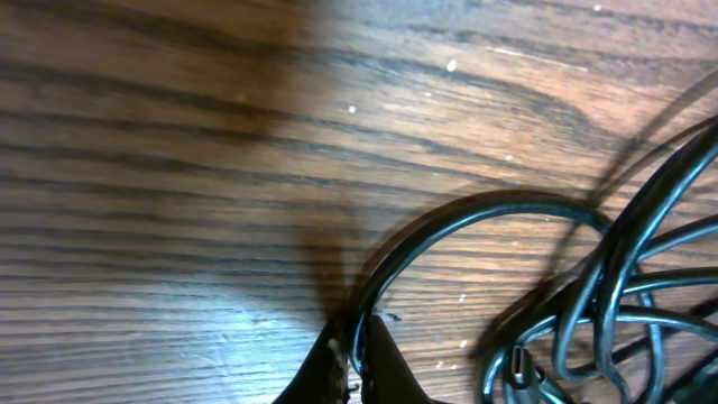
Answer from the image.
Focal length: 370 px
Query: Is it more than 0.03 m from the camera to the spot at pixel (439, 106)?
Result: yes
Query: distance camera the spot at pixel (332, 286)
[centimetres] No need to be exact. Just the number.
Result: 9
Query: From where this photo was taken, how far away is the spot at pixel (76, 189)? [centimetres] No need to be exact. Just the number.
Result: 6
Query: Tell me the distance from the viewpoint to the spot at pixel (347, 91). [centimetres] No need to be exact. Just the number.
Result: 6
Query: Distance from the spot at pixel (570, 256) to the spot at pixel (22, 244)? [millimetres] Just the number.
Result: 127
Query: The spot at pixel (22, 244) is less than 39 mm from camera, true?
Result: no
